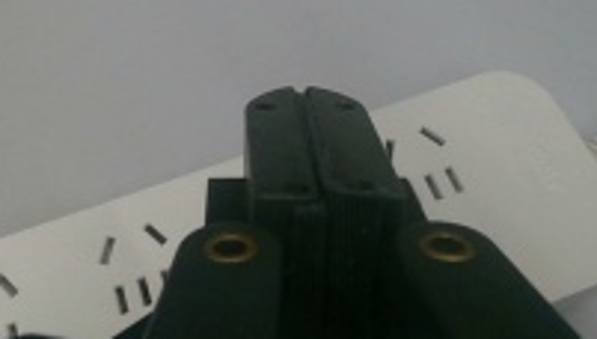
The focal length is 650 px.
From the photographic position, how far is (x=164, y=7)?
249mm

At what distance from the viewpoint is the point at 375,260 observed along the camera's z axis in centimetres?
8.0

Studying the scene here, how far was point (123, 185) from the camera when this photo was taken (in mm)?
219

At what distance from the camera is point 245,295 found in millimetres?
65

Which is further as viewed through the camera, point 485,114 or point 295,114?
point 485,114

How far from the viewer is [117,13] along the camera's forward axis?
0.247 m

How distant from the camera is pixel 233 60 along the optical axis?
0.788 feet

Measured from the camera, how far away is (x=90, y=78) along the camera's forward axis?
0.235 meters

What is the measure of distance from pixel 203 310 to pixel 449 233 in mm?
31

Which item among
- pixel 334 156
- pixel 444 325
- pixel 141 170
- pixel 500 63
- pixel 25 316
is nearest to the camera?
pixel 444 325

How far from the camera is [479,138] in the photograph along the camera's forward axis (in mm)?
194

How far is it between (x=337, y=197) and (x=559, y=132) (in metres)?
0.137

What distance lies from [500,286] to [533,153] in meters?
0.133

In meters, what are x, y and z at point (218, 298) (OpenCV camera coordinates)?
(-0.008, 0.013, 0.065)

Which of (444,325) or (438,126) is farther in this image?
(438,126)

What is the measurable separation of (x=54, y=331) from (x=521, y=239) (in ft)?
0.414

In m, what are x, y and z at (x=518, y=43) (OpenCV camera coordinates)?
(0.081, -0.048, 0.246)

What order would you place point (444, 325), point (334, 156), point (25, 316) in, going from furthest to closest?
point (25, 316), point (334, 156), point (444, 325)

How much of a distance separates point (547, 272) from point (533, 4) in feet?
0.391

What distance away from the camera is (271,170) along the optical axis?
84 mm

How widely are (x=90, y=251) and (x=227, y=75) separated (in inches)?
3.49

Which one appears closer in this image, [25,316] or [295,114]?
[295,114]

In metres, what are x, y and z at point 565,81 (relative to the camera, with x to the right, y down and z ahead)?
(0.095, -0.032, 0.240)
